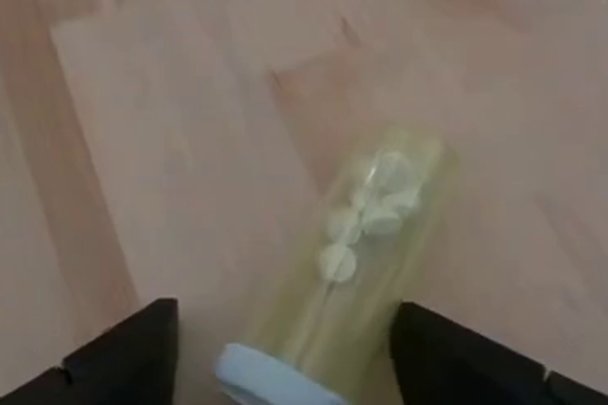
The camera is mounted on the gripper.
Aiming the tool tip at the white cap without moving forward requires 0.002 m left and 0.004 m down.
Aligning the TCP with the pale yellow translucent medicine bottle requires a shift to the right.
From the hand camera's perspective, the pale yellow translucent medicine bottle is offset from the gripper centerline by 0.008 m up.
